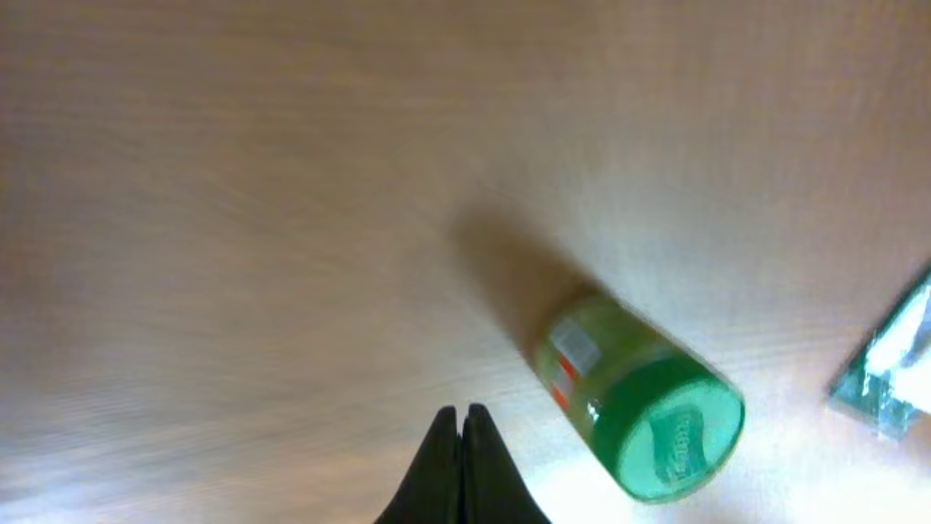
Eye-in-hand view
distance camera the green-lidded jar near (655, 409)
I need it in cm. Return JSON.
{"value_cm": 18.9}
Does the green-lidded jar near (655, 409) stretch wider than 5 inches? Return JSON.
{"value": false}
